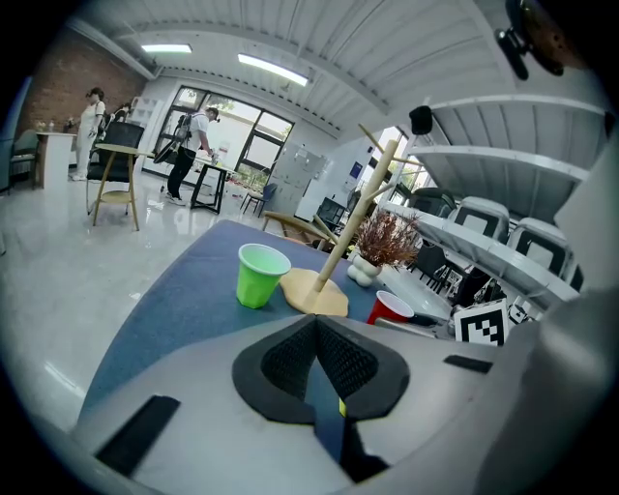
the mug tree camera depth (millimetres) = 252
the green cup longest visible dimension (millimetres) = 94
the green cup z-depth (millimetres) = 170
